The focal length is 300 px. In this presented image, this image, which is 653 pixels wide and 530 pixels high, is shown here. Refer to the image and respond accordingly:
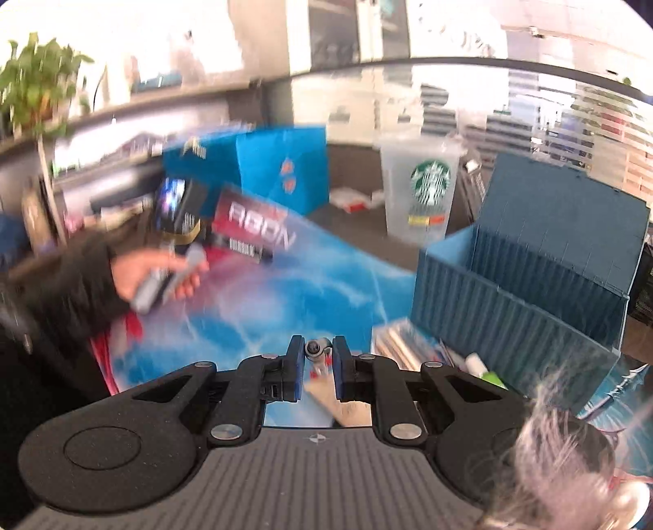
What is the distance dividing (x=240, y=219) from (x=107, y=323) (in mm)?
292

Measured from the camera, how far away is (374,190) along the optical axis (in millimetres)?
761

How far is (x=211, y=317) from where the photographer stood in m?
0.371

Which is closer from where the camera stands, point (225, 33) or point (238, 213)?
point (238, 213)

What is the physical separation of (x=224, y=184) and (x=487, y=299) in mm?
463

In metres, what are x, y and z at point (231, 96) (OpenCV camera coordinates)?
(-0.349, -0.731, 1.094)

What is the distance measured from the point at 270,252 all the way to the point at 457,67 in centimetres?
52.7

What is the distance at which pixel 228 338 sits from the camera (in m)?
0.336

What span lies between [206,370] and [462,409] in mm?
70

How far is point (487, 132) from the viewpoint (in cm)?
48.7

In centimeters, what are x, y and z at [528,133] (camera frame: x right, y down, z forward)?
(39.9, -25.4, 42.1)

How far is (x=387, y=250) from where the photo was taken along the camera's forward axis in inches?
20.03

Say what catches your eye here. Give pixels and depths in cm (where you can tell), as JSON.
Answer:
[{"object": "pen", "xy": [314, 349]}, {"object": "desk mat", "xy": [309, 281], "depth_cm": 43.3}, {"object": "cream tube", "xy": [475, 365], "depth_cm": 24.7}, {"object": "ribbed blue organizer box", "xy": [526, 281], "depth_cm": 29.3}]

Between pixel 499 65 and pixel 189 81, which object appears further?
pixel 189 81

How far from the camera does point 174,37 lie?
76.0 cm

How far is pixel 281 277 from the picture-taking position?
1.464ft

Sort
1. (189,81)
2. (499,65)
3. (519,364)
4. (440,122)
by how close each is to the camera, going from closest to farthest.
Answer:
(519,364) → (499,65) → (440,122) → (189,81)

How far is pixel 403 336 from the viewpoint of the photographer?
0.273 meters
